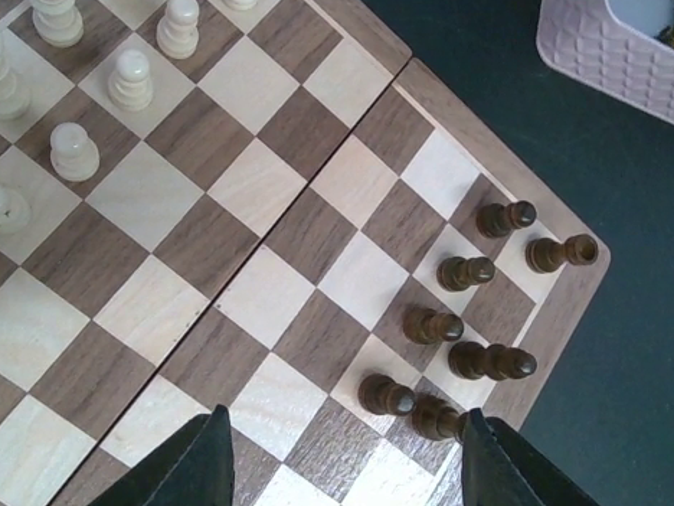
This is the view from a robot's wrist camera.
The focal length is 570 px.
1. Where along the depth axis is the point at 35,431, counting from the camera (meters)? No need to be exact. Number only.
0.19
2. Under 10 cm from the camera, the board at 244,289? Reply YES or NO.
NO
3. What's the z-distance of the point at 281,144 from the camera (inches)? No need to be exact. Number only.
9
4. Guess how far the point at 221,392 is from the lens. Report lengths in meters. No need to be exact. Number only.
0.21
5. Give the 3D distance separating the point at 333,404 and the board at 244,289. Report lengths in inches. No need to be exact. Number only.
2
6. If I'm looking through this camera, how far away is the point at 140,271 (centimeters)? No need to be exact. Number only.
20
